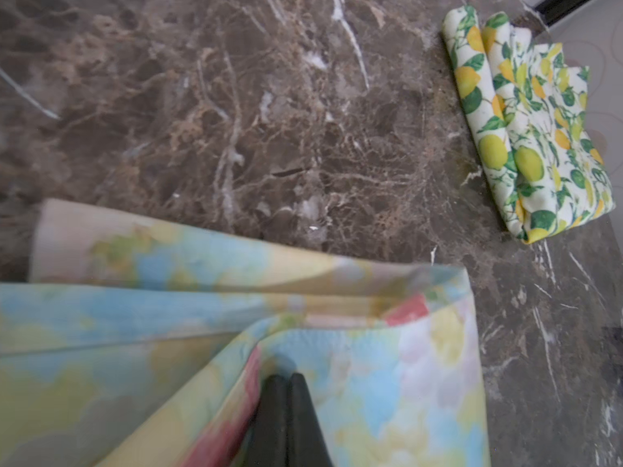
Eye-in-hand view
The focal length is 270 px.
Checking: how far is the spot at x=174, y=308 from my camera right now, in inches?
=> about 3.2 in
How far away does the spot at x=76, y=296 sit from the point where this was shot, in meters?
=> about 0.070 m
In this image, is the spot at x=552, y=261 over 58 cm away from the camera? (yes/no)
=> no
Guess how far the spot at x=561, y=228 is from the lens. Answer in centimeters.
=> about 24.1 cm
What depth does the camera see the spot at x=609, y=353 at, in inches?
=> about 12.3 in
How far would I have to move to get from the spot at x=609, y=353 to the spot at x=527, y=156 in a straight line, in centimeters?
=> about 24.0 cm
